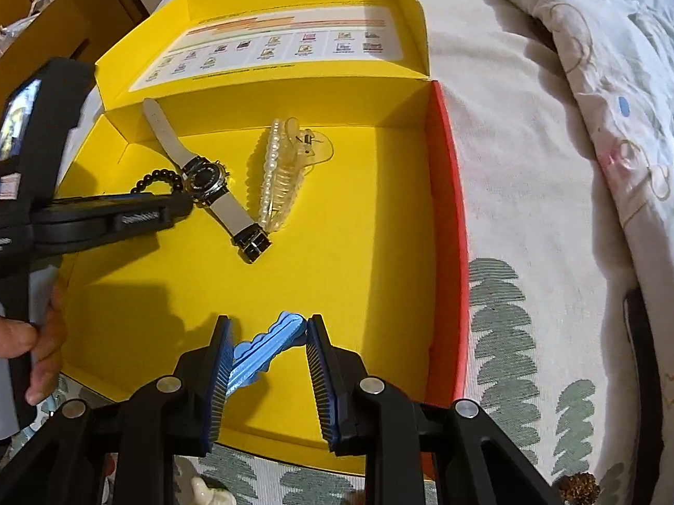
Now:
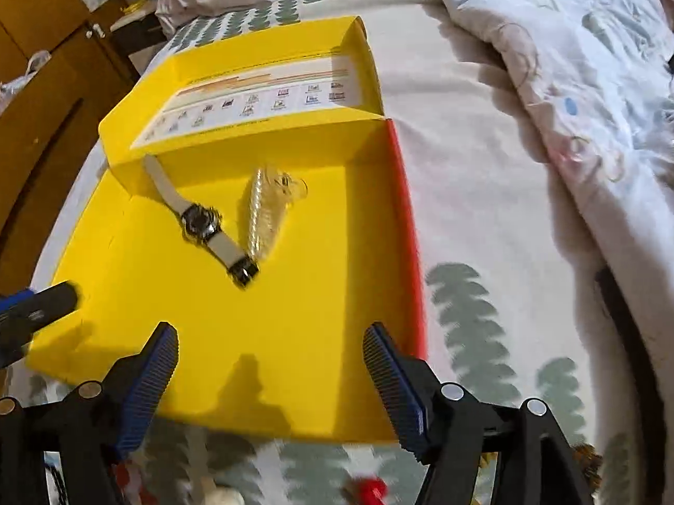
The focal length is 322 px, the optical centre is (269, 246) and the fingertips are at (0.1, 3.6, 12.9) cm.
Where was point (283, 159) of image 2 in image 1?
[305, 113]
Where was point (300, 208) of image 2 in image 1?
[322, 172]
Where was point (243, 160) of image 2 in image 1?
[258, 109]
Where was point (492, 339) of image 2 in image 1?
[522, 352]
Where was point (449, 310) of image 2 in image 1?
[482, 314]
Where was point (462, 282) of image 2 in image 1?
[499, 282]
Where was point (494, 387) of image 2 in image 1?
[516, 406]
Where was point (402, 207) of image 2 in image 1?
[449, 186]
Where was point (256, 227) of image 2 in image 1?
[270, 190]
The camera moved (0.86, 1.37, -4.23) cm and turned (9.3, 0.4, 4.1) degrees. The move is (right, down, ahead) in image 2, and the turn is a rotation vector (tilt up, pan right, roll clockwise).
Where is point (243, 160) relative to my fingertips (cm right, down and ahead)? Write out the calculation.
Same point in image 1: (258, 109)
Lens distortion: small
Without the rotation = (258, 109) rotated by (-9.3, -0.4, -4.1) degrees = (249, 168)
Shift in y = 168 − 160 = 8 px, too small to triangulate
Depth by eye ≈ 32.5 cm
Right of the camera = (x − centre x) × depth ÷ focal length = (243 − 269) × 32.5 ÷ 322 = -2.6 cm
Down from the camera = (y − centre y) × depth ÷ focal length = (160 − 246) × 32.5 ÷ 322 = -8.7 cm
Offset = (right, down, depth) − fingertips = (-2.6, -8.7, 32.5) − (0.1, 3.6, 12.9) = (-2.7, -12.3, 19.6) cm
If I closed now, would that point be between the fingertips? no
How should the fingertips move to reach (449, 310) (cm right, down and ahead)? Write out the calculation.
Same point in image 1: (482, 314)
Lens distortion: too large to triangulate
Depth by eye ≈ 20.3 cm
Right of the camera ≈ 13.0 cm
Down from the camera ≈ 4.7 cm
Offset = (right, down, depth) − fingertips = (13.0, 4.7, 20.3) − (0.1, 3.6, 12.9) = (12.9, 1.1, 7.4) cm
If I closed now, would that point be between the fingertips? no
